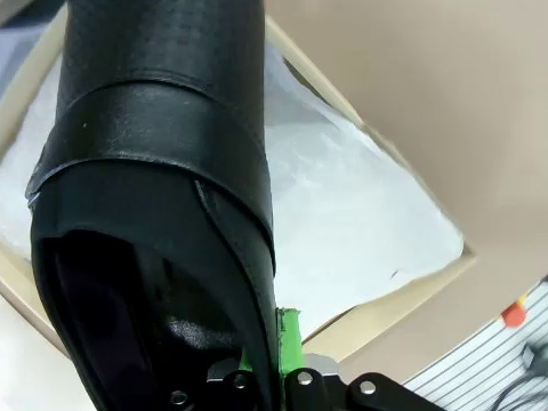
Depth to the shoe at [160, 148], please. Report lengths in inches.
3.4 inches
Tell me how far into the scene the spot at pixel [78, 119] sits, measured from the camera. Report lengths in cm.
9.2 centimetres
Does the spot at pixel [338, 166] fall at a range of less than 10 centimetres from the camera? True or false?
false
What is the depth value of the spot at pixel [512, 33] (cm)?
34.1 centimetres
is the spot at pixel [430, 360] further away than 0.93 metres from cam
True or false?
false
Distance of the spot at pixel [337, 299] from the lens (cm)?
41.7 centimetres
